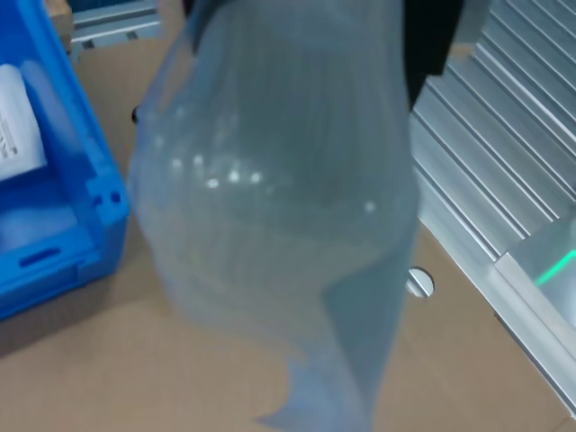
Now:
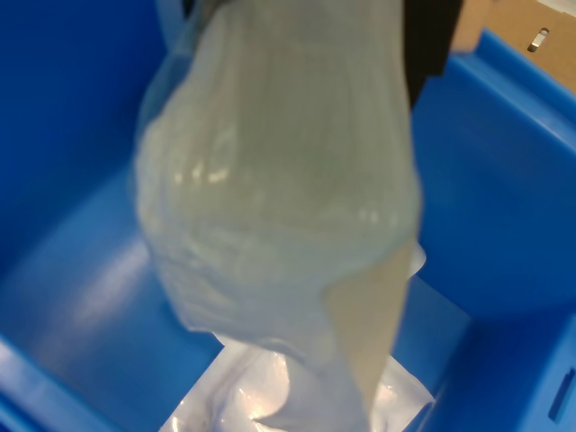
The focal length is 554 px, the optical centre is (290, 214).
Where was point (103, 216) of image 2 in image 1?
out of view
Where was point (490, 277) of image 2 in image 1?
[78, 200]
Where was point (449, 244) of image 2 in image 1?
[64, 170]
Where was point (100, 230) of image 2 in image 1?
out of view
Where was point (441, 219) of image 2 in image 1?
[56, 147]
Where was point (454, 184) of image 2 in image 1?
[49, 119]
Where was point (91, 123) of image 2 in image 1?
out of view
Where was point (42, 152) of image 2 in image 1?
out of view
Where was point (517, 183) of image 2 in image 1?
[57, 119]
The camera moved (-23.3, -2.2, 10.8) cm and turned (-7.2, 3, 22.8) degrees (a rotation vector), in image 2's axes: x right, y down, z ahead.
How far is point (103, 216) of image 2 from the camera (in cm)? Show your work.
Same point in image 1: out of view, so can't triangulate
Depth by eye ≈ 24.6 cm
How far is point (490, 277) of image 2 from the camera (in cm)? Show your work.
Same point in image 1: (78, 200)
Lens distortion: small
With the camera's turn undone = (78, 200) rotated by (7.2, -3, -22.8) degrees = (42, 222)
Disparity in x = 42 − 490 = -448 px
Pixels from centre = 42 − 290 = -248 px
Depth = (focal length × move right − pixels from centre × move ahead) / disparity = (554 × (-23.3) − (-248) × 10.8) / (-448) = (-12908.2 − (-2678.4)) / (-448) = -10229.8 / (-448) = 22.8 cm
